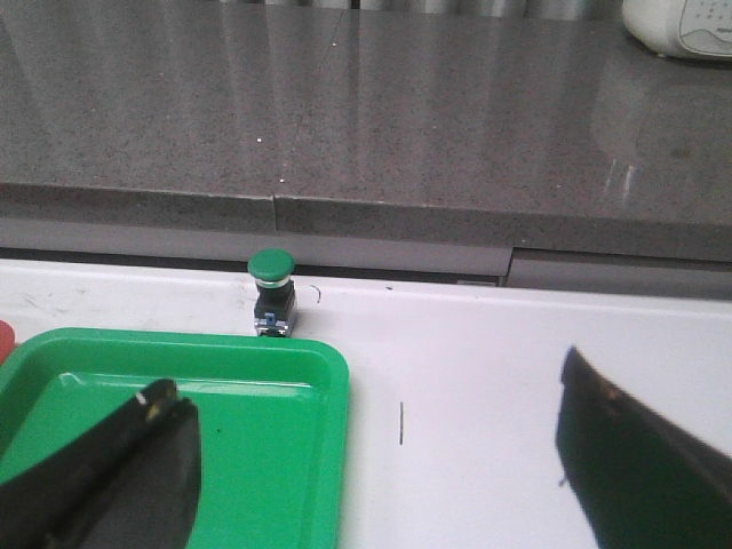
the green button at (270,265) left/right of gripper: left
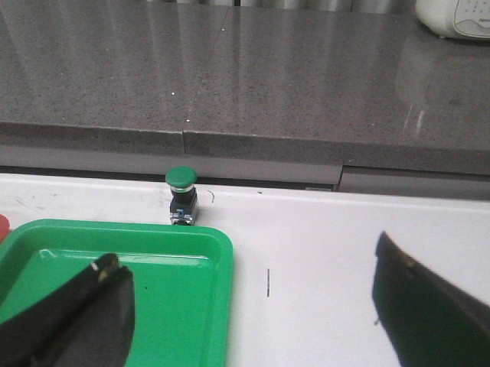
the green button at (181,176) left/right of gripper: left
